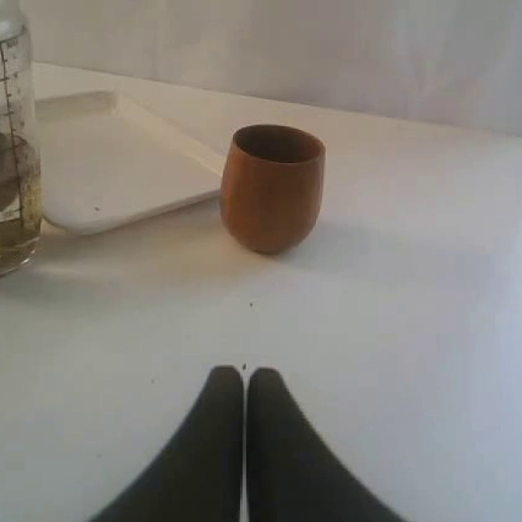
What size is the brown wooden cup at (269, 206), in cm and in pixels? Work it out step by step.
Real size ≈ 9.5 cm
Edge pixels: (265, 254), (278, 126)
Size in the image = sqrt((278 - 265)^2 + (254 - 126)^2) = 129 px
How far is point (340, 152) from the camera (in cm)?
61.1
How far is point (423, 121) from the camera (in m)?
0.716
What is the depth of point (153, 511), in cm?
7.0
